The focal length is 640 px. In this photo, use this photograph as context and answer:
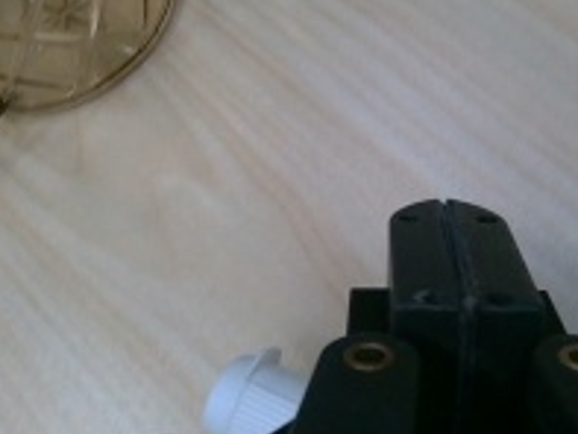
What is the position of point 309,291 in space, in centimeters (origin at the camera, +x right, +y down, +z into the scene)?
(0.5, 1.6, 14.2)

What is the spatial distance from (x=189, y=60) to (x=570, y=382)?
0.141m

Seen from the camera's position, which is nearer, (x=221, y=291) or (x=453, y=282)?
(x=453, y=282)

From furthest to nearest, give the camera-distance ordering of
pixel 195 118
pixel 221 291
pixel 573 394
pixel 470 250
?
pixel 195 118 → pixel 221 291 → pixel 470 250 → pixel 573 394

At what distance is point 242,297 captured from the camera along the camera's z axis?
146mm

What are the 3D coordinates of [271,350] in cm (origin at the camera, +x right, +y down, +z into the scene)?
(-0.3, 2.8, 13.6)

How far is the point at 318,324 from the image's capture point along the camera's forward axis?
138mm

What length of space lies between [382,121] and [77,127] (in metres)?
0.083

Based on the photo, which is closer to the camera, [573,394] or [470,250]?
[573,394]

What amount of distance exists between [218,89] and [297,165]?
3.4 centimetres

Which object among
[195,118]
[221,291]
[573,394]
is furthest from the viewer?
[195,118]

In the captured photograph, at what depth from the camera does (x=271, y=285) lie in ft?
0.475

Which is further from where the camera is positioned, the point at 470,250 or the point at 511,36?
the point at 511,36

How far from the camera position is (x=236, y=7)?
181 mm

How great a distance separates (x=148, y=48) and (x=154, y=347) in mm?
83

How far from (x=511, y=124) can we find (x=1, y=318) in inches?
5.07

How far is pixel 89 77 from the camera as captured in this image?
176 millimetres

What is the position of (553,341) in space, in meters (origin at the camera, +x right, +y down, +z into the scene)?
(0.031, 0.015, 0.071)

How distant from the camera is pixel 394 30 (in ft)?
0.533

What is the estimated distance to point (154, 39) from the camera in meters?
0.181

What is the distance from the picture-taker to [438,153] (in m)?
0.145

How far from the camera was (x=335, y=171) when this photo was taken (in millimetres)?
151

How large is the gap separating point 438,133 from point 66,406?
4.07 inches
